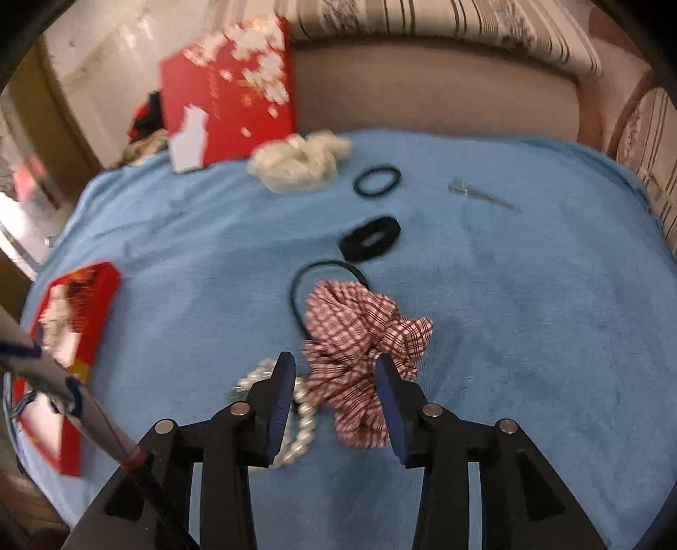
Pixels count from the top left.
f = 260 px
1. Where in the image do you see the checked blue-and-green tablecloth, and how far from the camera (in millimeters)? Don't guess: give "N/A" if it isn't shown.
N/A
2. I'd like the distance from the camera to the point at (x=144, y=365). Measure in millimeters.
The camera is 183 mm from the point at (x=144, y=365).
3. Point to a checked scrunchie, then give the depth in millimeters. Don't guess: give "N/A" if it isn't shown.
(x=360, y=339), 133 mm
